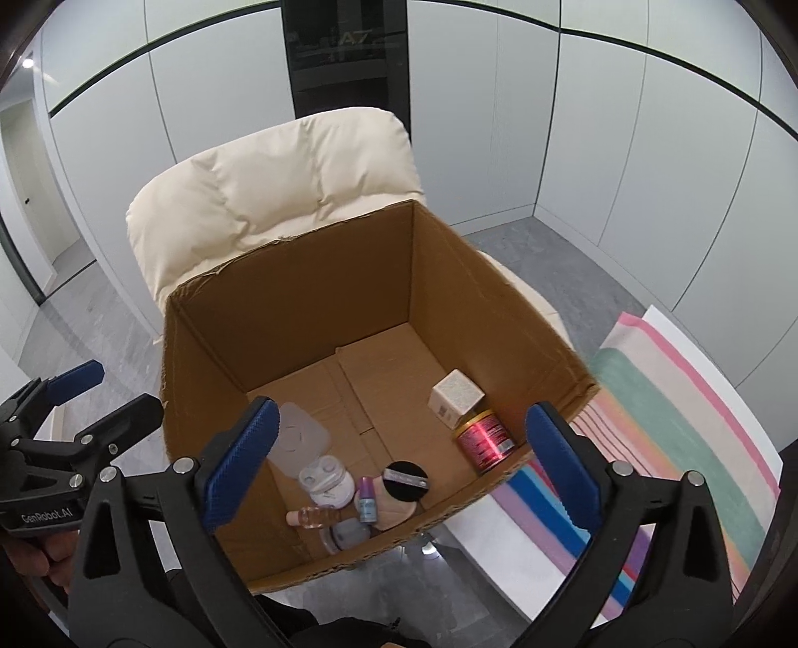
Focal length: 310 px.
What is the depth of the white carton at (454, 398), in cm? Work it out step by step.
Real span ≈ 5.2 cm
Edge pixels: (437, 382), (468, 412)
Span in the image = √((468 - 437)² + (412 - 382)²) = 43 px
Distance from the camera = focal length × real span / span in the image = 310 × 5.2 / 43 = 37.5 cm
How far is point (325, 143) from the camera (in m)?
0.452
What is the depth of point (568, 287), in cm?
113.7
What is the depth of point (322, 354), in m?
0.441
